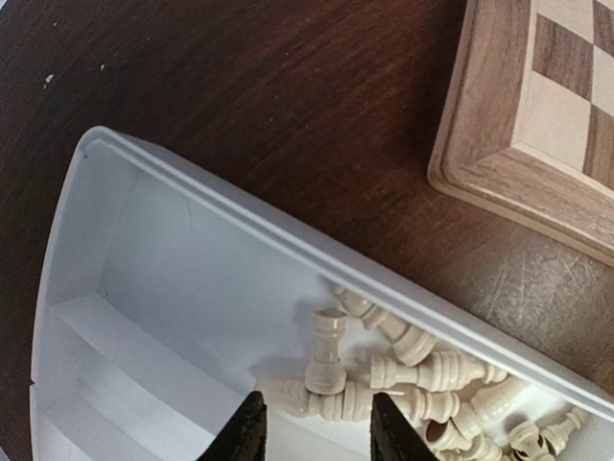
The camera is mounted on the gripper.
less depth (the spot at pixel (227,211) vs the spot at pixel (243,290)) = spot at pixel (227,211)
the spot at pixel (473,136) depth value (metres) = 0.10
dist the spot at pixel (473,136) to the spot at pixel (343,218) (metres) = 0.06
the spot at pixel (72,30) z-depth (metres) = 0.14
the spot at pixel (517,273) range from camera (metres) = 0.12
